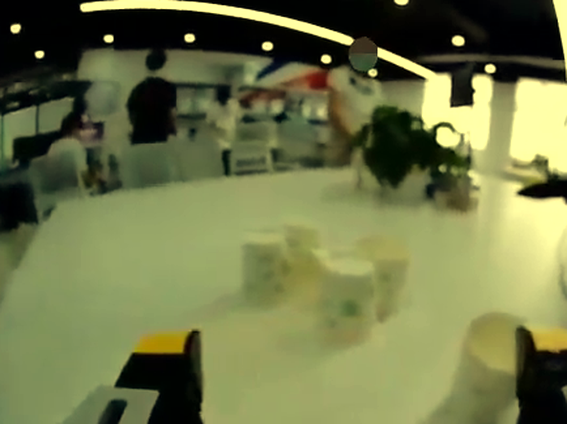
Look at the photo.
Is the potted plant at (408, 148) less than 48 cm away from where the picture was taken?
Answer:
no
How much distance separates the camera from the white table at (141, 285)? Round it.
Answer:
Somewhere near 37 cm.
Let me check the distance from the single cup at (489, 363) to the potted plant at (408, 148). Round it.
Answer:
The distance is about 70 cm.
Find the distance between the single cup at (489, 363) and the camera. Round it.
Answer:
Around 12 cm.
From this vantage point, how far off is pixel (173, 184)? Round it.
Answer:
Close to 102 cm.
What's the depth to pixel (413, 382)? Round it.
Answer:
Maybe 20 cm.
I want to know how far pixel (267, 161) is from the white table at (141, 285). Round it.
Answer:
It comes to 278 cm.
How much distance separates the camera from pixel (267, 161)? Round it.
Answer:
306 cm.
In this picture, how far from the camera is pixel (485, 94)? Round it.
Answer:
Roughly 381 cm from the viewpoint.
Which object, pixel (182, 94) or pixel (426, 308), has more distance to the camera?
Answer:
It would be pixel (182, 94).
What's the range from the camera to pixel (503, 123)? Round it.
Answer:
Somewhere near 360 cm.
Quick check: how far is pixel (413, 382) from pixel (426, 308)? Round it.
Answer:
Estimated: 13 cm.
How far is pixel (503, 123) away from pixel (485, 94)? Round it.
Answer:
It comes to 67 cm.
